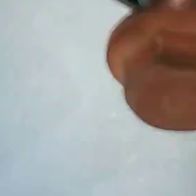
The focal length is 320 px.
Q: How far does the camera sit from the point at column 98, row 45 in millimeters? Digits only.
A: 185
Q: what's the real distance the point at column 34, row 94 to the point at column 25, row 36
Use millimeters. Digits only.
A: 41
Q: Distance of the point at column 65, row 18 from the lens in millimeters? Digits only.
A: 178
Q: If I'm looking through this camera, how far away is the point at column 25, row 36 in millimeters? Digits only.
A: 187
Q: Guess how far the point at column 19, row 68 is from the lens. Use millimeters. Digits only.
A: 199
